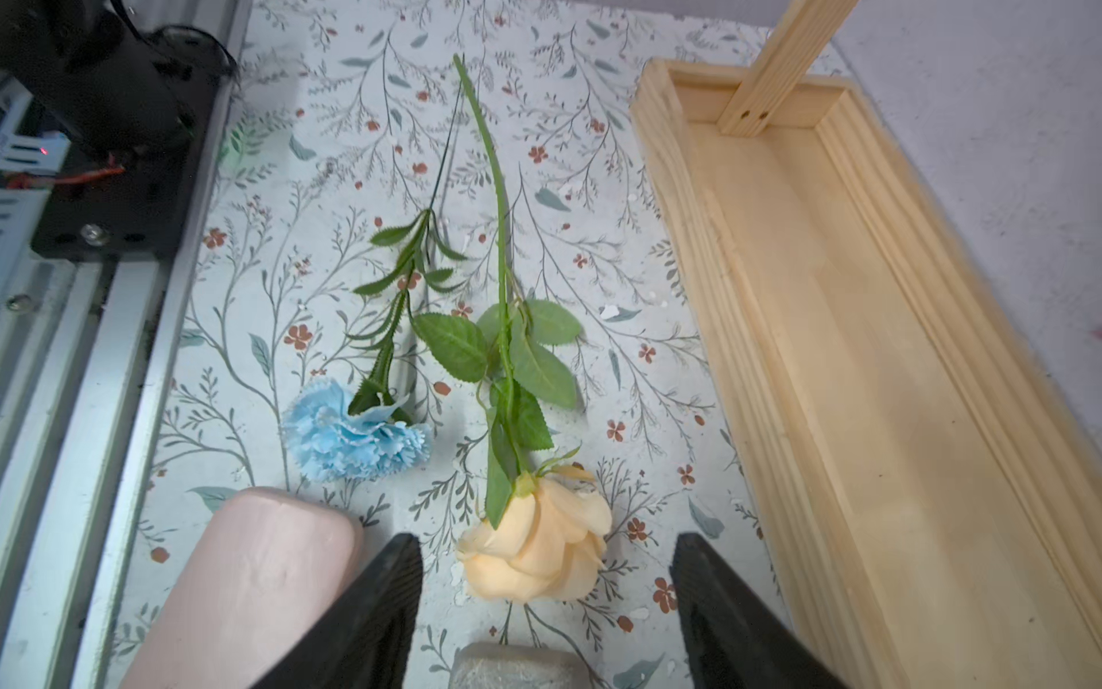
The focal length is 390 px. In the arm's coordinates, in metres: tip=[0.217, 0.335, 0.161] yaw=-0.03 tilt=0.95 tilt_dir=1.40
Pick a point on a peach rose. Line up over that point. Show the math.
Peach rose: at (538, 556)
Spot straight below the gripper: (507, 552)
Gap right in the image ≈ 0.013 m
Gap up in the image ≈ -0.002 m
Image right, in the arm's axes = (cos(yaw), sin(yaw)) = (cos(-0.03), sin(-0.03)) = (1.000, -0.030)
Image up, in the arm's axes = (-sin(yaw), cos(yaw)) = (0.030, 1.000)
Move = gap right × image right + gap up × image up = 0.013 × (1.000, -0.030) + (-0.002) × (0.030, 1.000) = (0.013, -0.002) m
Goal = tip + move = (0.217, 0.335) + (0.013, -0.002) = (0.230, 0.333) m
Distance to move = √(0.013² + (-0.002)²) = 0.013 m
Already lined up (within 0.02 m)? 0.013 < 0.02, so yes
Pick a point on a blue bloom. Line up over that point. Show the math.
Blue bloom: at (350, 437)
Spot straight below the gripper: (507, 552)
Gap right in the image ≈ -0.077 m
Gap up in the image ≈ 0.044 m
Image right, in the arm's axes = (cos(yaw), sin(yaw)) = (cos(-0.03), sin(-0.03)) = (1.000, -0.030)
Image up, in the arm's axes = (-sin(yaw), cos(yaw)) = (0.030, 1.000)
Move = gap right × image right + gap up × image up = -0.077 × (1.000, -0.030) + 0.044 × (0.030, 1.000) = (-0.076, 0.046) m
Goal = tip + move = (0.217, 0.335) + (-0.076, 0.046) = (0.141, 0.381) m
Distance to move = √((-0.076)² + 0.046²) = 0.089 m
Already lined up (within 0.02 m)? 0.089 ≥ 0.02, so no
